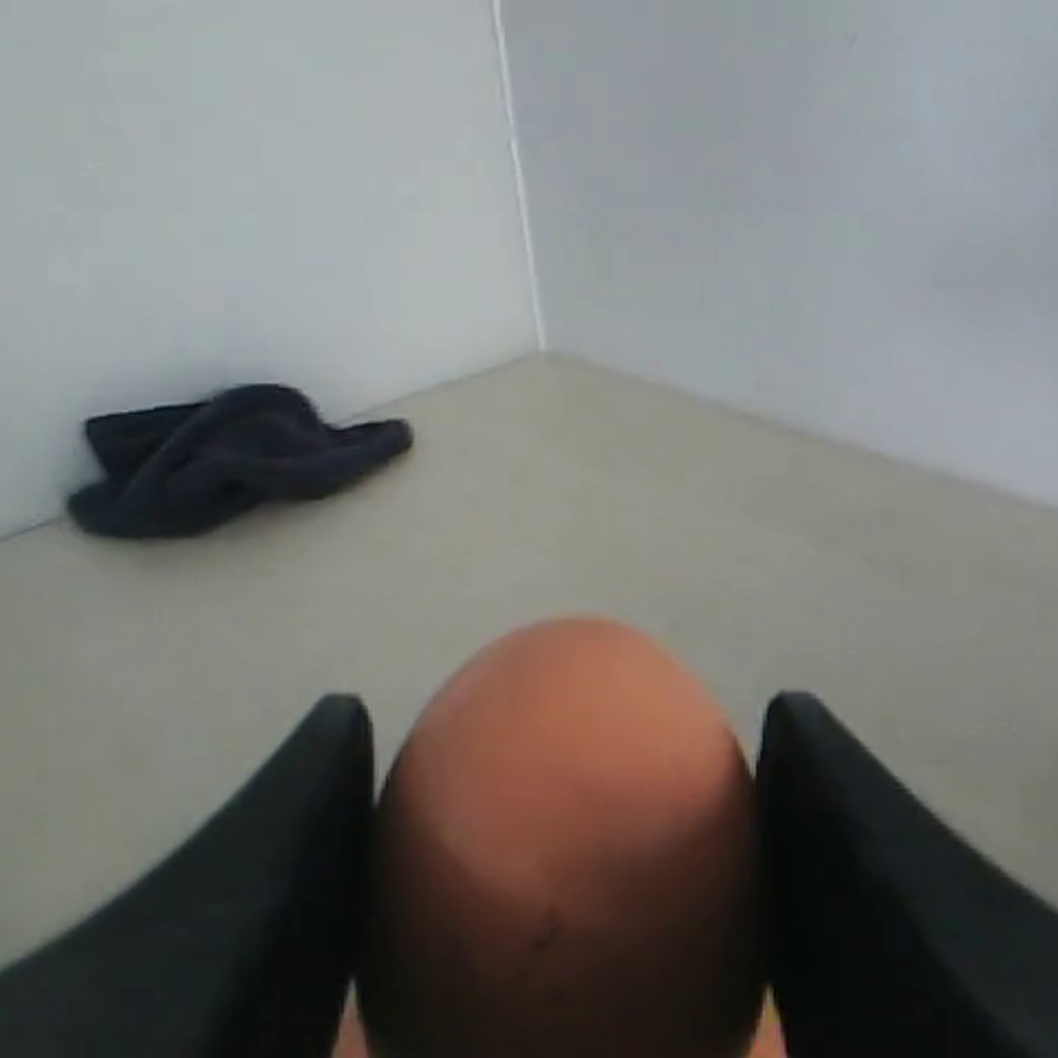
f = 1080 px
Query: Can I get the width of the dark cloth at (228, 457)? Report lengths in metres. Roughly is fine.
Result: 0.08 m
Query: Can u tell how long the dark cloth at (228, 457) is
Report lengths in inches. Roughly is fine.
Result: 8 in
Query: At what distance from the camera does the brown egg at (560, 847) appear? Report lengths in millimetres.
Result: 92 mm
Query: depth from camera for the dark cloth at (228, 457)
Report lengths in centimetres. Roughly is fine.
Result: 64 cm
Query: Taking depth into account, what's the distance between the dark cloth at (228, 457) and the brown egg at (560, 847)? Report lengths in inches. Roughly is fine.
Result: 23 in
